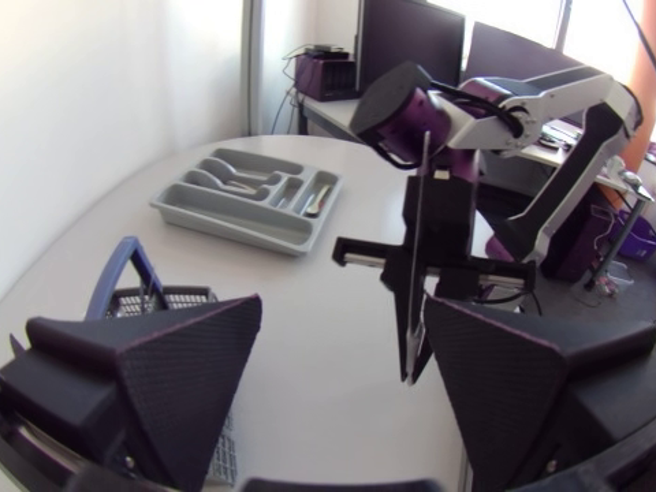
**Tell me the distance from the viewpoint to the basket at (x=142, y=295).**
approx. 31.7 centimeters

**Tell me the distance from the viewpoint to the organizer at (x=245, y=205).**
approx. 60.1 centimeters

**Tell me the distance from the viewpoint to point (x=543, y=153).**
approx. 114.4 centimeters

**Tell me the distance from the viewpoint to the table at (x=313, y=274).**
approx. 53.3 centimeters

**Tell me the distance from the viewpoint to point (x=504, y=226).**
approx. 38.8 centimeters

**Tell me the distance from the viewpoint to point (x=387, y=215).**
approx. 67.9 centimeters

**distance the table at (x=313, y=274) and the basket at (x=142, y=295)**
approx. 29.1 centimeters

**From the camera, how far is point (x=254, y=75)?**
approx. 85.0 centimeters

